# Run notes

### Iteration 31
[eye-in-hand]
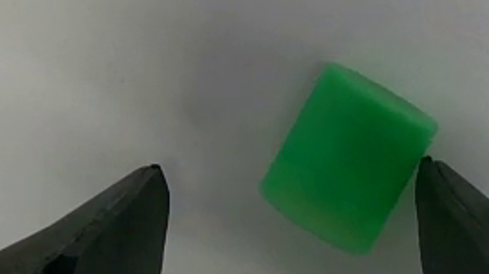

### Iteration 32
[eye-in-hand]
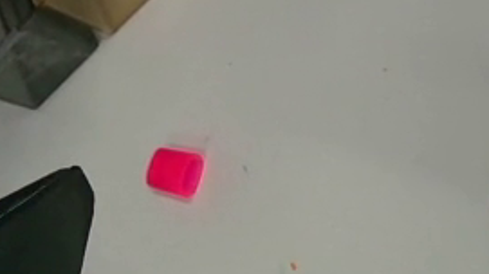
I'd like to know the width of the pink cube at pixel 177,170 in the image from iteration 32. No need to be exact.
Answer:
Roughly 0.03 m.
